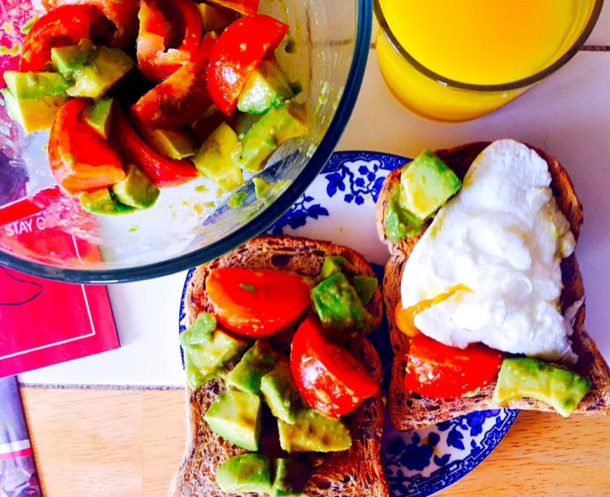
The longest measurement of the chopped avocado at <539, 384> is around 4.2 cm.
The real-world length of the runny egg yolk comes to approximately 3.8 cm.
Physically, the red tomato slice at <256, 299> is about 4.8 cm in length.
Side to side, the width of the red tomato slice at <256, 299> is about 3.2 cm.
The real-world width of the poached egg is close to 6.9 cm.
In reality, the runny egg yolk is 1.4 cm wide.
